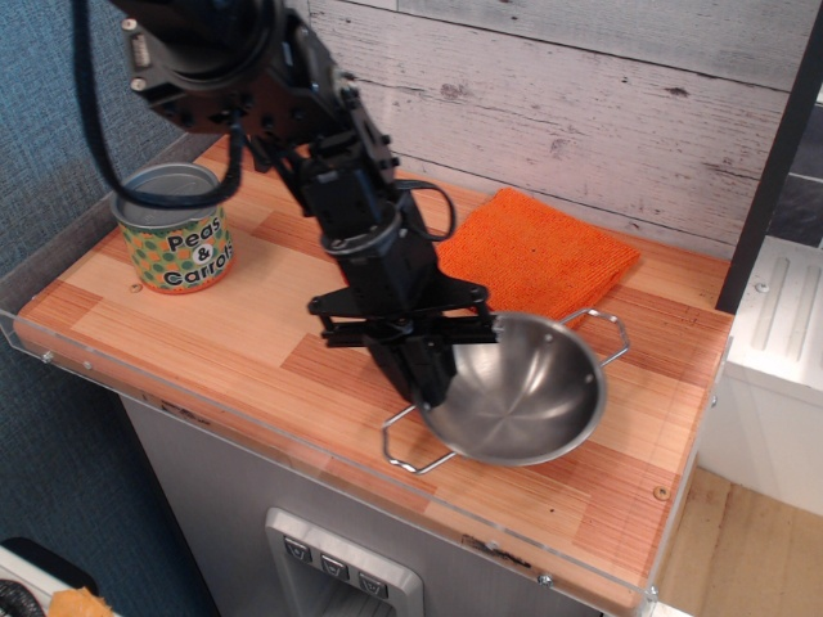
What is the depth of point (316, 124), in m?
0.315
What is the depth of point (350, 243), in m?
0.358
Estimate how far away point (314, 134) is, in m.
0.325
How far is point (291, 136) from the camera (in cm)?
32.2
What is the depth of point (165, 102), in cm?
26.8
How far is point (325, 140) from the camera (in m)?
0.374
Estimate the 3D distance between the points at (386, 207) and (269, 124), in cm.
8.5
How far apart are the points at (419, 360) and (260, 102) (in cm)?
16.3
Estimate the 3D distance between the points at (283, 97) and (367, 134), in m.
0.059
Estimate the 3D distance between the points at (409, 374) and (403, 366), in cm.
0.8
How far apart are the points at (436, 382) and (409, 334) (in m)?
0.032
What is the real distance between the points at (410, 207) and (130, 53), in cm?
15.8
